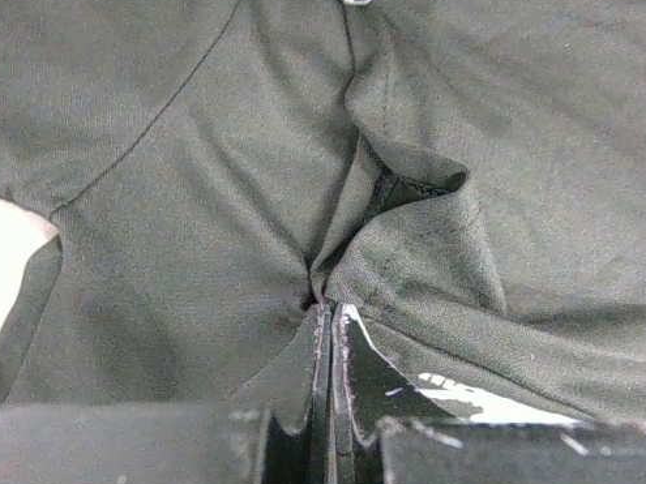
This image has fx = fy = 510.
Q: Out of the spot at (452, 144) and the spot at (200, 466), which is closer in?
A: the spot at (200, 466)
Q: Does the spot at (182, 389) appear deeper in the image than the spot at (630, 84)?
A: no
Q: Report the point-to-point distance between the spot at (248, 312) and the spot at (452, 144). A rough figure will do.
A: around 87 mm
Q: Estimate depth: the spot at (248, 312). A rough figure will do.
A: around 161 mm
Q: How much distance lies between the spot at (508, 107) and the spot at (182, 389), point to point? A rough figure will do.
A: around 144 mm
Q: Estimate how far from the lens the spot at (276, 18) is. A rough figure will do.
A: around 164 mm
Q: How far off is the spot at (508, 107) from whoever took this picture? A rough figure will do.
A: around 177 mm
